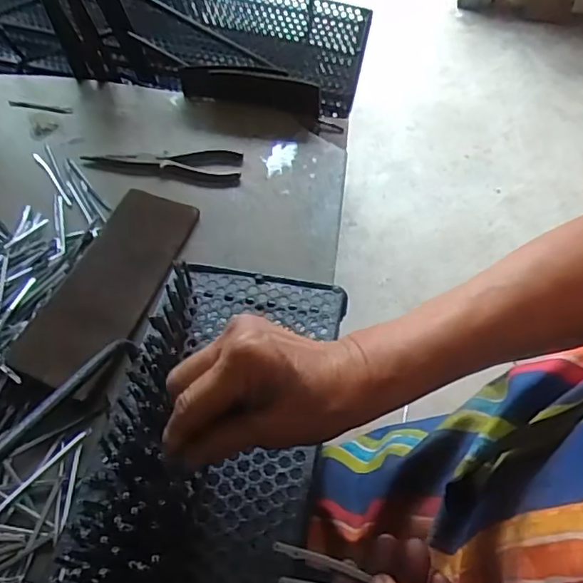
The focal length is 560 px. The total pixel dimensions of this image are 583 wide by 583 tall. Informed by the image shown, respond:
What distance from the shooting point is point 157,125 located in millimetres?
725

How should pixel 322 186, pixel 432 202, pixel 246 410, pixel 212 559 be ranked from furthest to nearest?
pixel 432 202
pixel 322 186
pixel 212 559
pixel 246 410

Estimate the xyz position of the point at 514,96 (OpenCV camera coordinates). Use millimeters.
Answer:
(674, -588, 1703)

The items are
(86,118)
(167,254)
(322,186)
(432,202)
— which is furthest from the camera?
(432,202)

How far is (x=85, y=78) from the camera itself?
79.8 centimetres

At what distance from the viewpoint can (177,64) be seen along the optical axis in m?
0.82

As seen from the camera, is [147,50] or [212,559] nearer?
[212,559]

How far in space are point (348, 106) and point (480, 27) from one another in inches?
57.12

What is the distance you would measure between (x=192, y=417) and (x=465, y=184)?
51.36 inches

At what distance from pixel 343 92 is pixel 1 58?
534 millimetres

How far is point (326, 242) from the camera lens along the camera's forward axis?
60.9cm

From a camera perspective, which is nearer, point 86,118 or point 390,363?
point 390,363

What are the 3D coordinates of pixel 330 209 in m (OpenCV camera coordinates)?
(0.044, -0.093, 0.640)

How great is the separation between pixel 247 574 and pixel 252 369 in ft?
0.43

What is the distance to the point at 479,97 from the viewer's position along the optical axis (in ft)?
5.57

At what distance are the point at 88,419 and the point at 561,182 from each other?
1.37m

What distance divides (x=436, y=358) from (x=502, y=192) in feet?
4.10

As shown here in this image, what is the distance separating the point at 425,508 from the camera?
1.385ft

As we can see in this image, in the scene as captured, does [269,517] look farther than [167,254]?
No

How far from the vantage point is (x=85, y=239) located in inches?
23.88

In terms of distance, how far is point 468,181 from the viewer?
1.47 m

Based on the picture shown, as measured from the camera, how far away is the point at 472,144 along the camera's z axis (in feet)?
5.09

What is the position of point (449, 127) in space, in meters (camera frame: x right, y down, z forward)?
(0.447, -0.463, 1.598)
